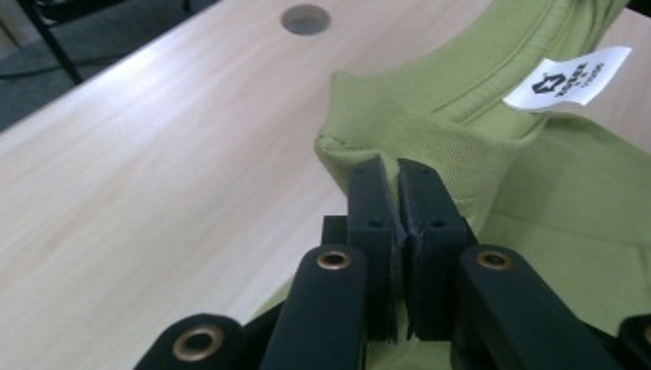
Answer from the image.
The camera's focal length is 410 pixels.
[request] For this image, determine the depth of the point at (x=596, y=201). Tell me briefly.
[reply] About 30.2 cm.
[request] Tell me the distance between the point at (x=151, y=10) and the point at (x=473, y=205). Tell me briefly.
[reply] Somewhere around 153.6 cm.
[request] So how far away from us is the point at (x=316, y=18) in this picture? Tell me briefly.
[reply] Somewhere near 40.9 cm.
